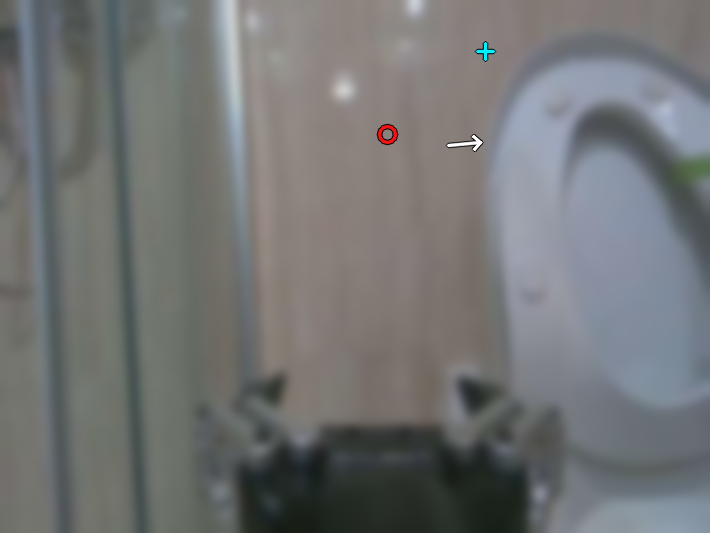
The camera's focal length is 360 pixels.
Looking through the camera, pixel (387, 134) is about 80 cm away.
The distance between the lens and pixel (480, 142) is 79 cm.
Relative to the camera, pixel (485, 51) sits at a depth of 81 cm.
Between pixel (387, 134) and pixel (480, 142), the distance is 21 cm.
